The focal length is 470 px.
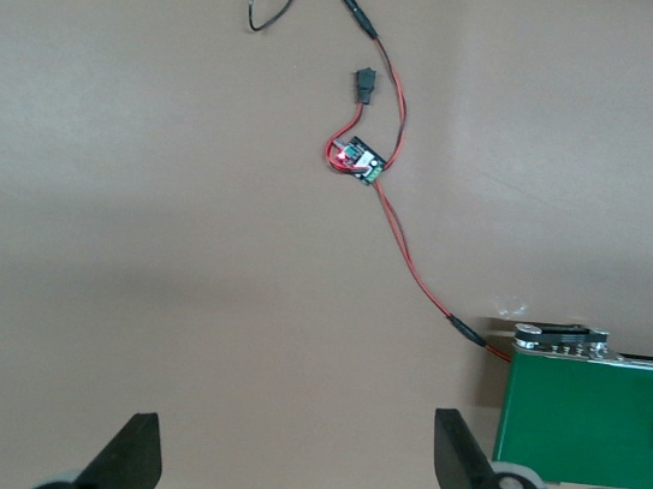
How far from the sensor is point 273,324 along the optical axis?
571 mm

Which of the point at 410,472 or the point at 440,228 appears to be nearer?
the point at 440,228

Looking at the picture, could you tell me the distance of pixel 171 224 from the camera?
21.70 inches

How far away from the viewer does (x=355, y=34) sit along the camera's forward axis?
52.4cm

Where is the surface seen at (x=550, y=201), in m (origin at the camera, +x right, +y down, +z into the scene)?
(0.269, -0.052, 0.556)

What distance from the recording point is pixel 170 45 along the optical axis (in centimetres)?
52.2

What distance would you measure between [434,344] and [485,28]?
0.38 metres

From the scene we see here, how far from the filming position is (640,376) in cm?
51.7

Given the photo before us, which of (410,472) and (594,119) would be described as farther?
(410,472)

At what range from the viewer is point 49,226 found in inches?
21.57

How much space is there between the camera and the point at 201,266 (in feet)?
1.83

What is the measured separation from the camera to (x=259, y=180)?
0.55 meters

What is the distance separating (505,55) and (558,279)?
0.28 meters

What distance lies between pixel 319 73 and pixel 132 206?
0.27 m

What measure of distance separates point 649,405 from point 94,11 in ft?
2.51

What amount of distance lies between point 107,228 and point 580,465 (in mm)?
616

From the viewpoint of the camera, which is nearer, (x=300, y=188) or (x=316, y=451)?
(x=300, y=188)

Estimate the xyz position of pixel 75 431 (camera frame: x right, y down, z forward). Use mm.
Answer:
(-317, 237, 584)

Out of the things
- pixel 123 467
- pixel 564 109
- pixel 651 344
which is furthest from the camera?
pixel 651 344

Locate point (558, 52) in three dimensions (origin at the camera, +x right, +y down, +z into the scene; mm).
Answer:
(267, -222, 531)

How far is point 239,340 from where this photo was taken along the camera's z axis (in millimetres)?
573

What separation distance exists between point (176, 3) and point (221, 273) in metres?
0.31

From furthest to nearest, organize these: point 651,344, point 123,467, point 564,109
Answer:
1. point 651,344
2. point 564,109
3. point 123,467
